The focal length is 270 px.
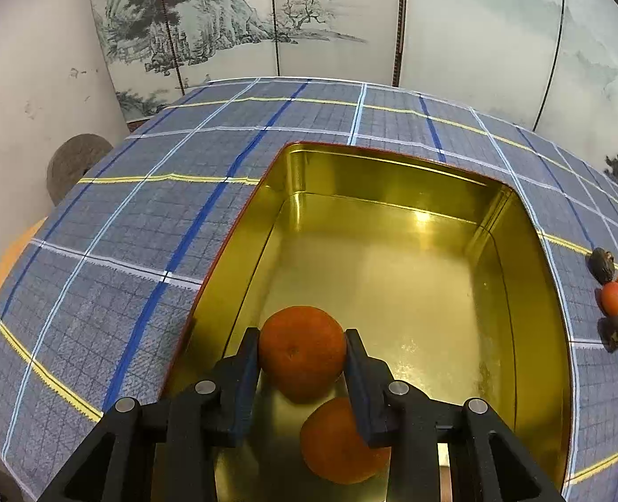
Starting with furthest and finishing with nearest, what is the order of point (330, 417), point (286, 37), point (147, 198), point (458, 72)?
point (286, 37) → point (458, 72) → point (147, 198) → point (330, 417)

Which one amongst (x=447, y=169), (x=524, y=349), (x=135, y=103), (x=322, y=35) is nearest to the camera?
(x=524, y=349)

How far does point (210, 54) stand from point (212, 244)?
113.8cm

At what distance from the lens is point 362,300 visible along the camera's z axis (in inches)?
6.21

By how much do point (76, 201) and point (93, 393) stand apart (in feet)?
0.811

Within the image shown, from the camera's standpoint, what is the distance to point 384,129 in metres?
0.300

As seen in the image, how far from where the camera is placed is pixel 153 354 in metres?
0.134

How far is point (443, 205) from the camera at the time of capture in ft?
0.634

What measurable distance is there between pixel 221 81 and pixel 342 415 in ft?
2.006

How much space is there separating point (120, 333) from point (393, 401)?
16.7 centimetres

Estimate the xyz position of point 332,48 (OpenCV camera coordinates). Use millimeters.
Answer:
(83, -674, 718)

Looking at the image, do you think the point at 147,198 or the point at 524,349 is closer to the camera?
the point at 524,349

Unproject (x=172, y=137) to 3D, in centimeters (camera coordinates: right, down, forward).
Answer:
(-18.2, -15.6, 31.1)

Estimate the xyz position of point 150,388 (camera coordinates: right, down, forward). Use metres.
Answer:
(-0.090, 0.077, 0.121)

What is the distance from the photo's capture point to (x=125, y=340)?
0.139 metres

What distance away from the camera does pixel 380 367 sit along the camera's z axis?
85 millimetres

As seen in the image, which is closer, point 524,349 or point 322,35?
point 524,349

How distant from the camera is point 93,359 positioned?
12.8 cm

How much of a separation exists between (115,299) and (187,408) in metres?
0.144

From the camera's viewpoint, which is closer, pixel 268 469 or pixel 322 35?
pixel 268 469

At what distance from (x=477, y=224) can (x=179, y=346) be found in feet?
0.737

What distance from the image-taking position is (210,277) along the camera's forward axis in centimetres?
10.9

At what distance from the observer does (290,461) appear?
0.332ft
